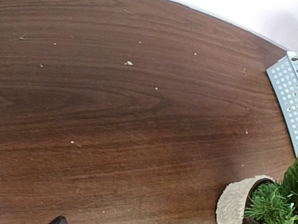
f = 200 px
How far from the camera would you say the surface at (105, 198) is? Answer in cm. 22.3 cm
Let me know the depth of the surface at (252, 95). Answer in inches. 16.1 in
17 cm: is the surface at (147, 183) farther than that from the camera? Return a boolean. True
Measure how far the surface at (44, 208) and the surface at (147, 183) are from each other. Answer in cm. 13.3 cm
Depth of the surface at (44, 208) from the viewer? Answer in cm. 19.1 cm
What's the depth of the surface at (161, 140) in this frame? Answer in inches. 11.0 in
